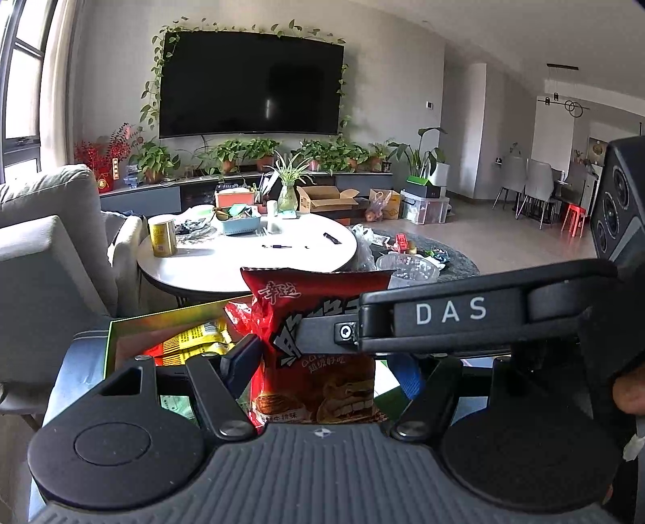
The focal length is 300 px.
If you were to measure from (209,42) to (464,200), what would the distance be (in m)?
3.694

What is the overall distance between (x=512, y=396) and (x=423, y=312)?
0.037 metres

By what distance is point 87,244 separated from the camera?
17.09 inches

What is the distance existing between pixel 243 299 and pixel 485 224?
3276 millimetres

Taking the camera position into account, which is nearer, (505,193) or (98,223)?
(98,223)

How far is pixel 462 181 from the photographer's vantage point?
12.581ft

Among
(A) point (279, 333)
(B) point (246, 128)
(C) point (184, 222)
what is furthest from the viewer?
(B) point (246, 128)

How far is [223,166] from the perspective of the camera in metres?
2.112

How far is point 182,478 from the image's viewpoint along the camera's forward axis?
0.136 feet

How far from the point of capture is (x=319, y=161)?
8.070 ft

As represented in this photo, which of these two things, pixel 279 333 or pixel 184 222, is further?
pixel 184 222

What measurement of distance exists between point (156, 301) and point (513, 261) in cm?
245.6

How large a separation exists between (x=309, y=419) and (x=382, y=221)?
259.8 cm

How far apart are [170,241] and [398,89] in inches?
111.78

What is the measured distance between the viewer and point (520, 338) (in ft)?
0.215

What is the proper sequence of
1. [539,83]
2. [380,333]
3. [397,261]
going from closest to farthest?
1. [380,333]
2. [397,261]
3. [539,83]

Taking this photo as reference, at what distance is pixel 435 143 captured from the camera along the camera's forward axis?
3.020 metres

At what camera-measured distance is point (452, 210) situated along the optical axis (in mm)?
3279

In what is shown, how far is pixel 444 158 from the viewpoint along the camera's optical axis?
9.981 ft

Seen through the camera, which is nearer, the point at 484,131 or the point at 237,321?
the point at 237,321

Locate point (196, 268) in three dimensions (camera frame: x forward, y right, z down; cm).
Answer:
(77.2, -33.6, -0.4)

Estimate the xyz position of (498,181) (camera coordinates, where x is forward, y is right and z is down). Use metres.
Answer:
(3.862, 2.662, -1.332)

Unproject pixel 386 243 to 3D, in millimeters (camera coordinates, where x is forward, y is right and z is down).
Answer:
(1196, 263, -108)
